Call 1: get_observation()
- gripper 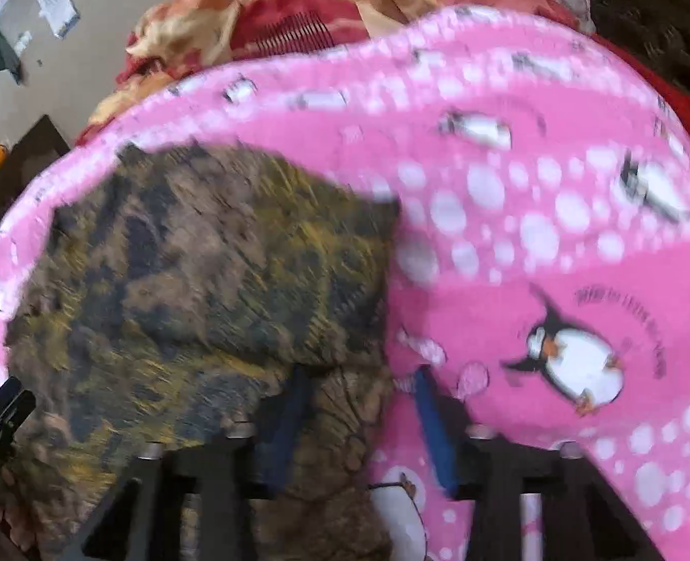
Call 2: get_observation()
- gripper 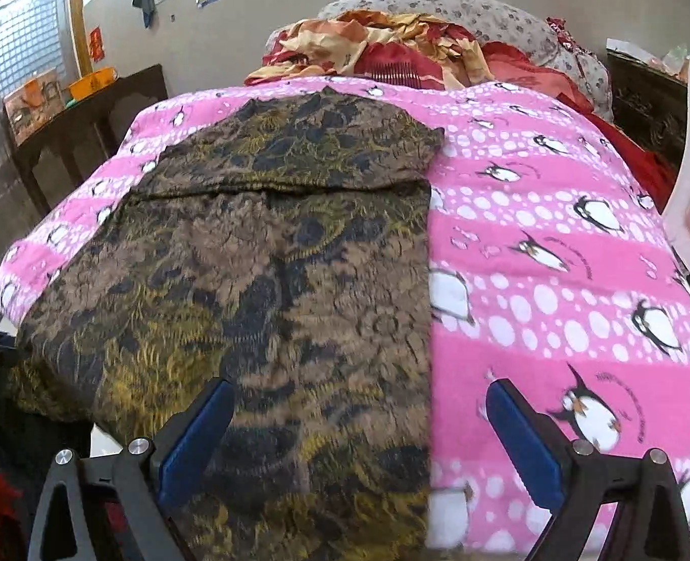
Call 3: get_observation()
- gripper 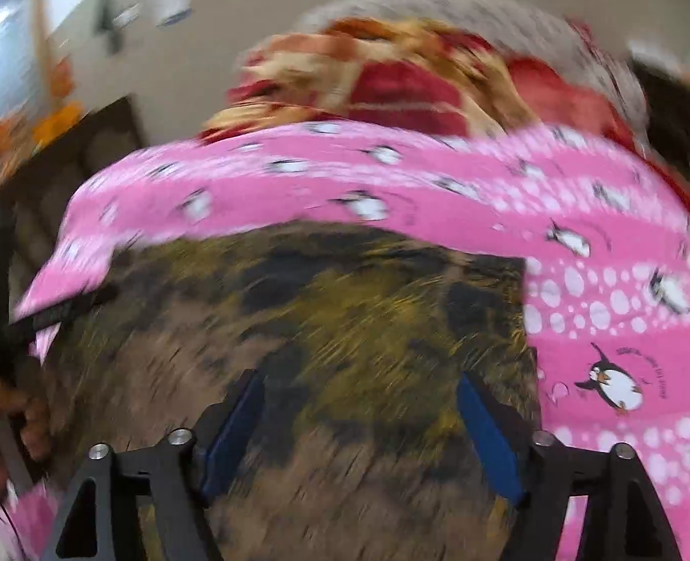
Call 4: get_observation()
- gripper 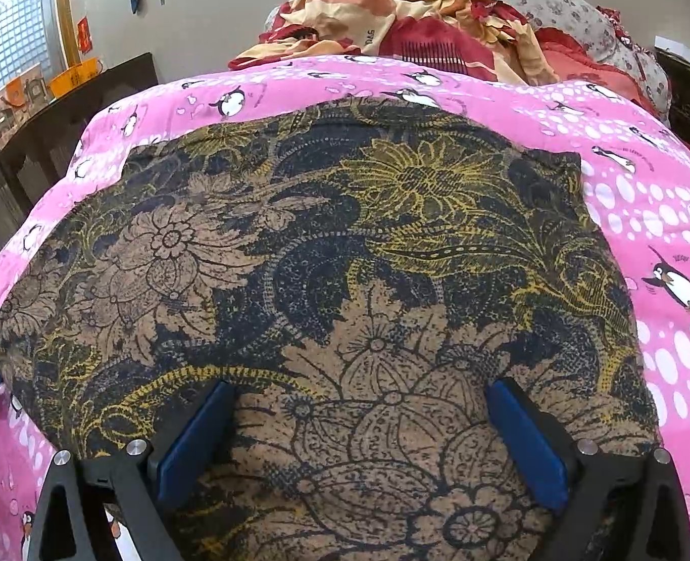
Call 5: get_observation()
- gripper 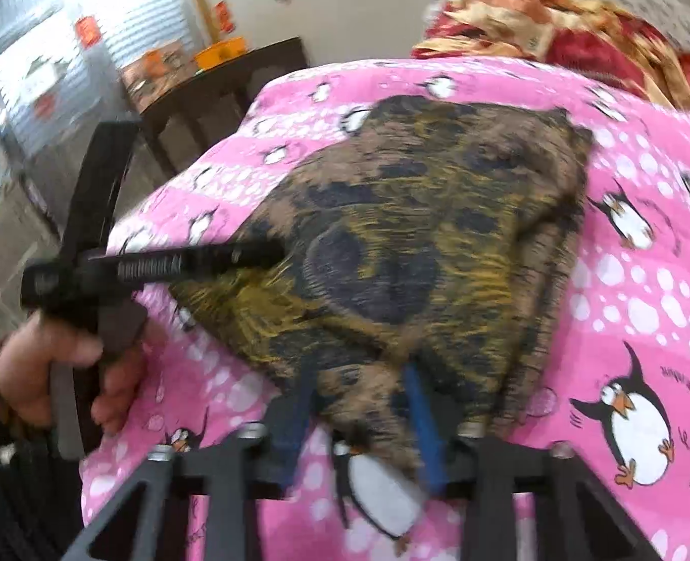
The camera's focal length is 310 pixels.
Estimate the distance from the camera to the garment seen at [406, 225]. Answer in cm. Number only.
14.3

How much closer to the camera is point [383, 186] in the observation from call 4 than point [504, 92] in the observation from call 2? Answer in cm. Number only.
28.8

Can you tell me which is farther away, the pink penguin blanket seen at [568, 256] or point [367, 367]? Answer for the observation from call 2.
pink penguin blanket seen at [568, 256]

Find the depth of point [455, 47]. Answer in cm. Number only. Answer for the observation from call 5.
40.9

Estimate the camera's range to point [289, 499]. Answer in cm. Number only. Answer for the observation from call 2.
11.4

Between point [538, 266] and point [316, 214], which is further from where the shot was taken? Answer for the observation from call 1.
point [316, 214]

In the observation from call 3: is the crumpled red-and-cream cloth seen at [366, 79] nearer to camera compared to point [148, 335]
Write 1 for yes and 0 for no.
0

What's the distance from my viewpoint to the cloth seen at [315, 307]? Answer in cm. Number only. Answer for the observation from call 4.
12.9

